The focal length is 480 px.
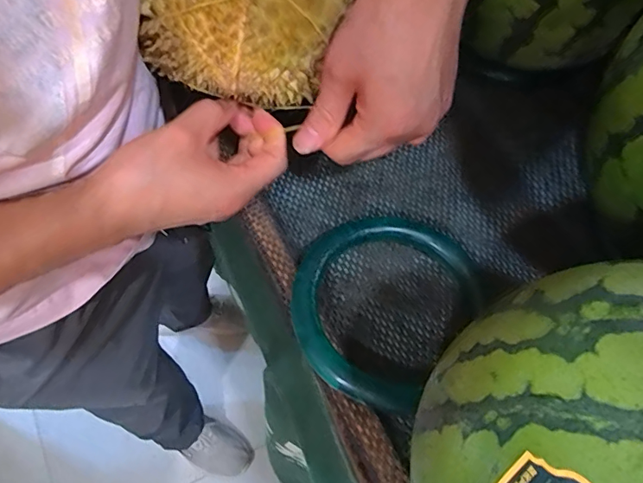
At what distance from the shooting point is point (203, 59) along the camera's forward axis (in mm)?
317

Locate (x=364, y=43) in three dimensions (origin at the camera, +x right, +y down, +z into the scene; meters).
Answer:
(0.024, -0.111, 0.270)

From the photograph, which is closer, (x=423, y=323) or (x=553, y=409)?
(x=553, y=409)

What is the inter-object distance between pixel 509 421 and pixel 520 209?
0.246 m

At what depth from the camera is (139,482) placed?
1187 millimetres

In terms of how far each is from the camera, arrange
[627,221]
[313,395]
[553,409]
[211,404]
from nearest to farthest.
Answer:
[553,409] < [627,221] < [313,395] < [211,404]

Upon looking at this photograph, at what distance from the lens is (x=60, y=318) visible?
0.443 meters

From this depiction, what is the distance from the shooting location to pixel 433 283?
0.370 m

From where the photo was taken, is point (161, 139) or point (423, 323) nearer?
point (161, 139)

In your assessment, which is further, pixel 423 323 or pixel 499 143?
pixel 499 143

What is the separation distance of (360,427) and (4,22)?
29.7cm

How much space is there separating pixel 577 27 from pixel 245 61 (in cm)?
21.6

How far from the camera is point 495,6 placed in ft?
1.055

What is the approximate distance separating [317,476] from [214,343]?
924 mm

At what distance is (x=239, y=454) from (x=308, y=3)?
1.139 m

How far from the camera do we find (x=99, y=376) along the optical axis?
562mm

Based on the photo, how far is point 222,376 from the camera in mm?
1276

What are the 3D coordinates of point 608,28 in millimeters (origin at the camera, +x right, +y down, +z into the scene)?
(185, -137, 309)

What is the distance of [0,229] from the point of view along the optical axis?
0.280 metres

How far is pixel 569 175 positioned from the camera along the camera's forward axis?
0.373 m

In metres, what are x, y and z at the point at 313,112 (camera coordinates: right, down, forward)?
(-0.005, -0.082, 0.306)

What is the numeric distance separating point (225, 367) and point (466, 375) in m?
1.165

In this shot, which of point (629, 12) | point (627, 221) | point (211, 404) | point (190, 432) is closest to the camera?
point (627, 221)
